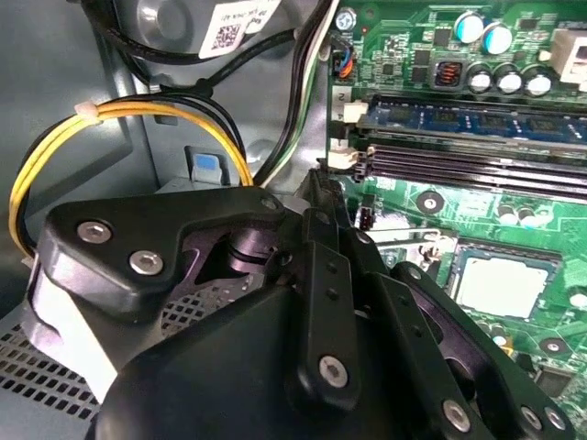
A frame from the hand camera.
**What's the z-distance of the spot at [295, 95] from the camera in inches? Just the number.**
6.1

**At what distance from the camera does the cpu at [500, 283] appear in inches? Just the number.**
6.6

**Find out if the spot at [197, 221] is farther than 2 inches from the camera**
Yep

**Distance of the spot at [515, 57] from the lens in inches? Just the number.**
4.8

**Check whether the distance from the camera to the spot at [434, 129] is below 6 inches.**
Yep

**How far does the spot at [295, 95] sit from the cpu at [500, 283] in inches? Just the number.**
5.0

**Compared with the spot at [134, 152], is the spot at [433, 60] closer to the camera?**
Yep

